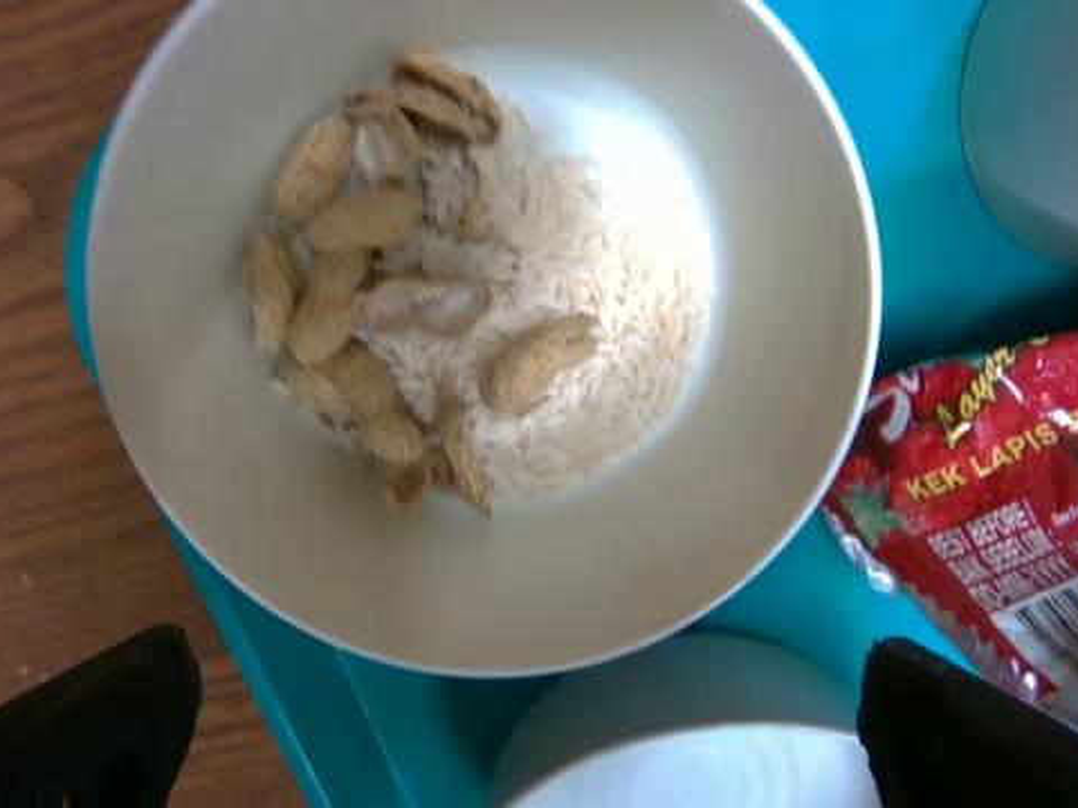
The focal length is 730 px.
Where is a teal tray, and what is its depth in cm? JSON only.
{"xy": [391, 732], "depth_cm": 18.9}
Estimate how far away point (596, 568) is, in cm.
14.1
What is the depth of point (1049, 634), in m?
0.104
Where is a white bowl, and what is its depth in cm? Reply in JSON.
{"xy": [537, 591], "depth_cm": 14.1}
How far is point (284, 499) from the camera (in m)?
0.139
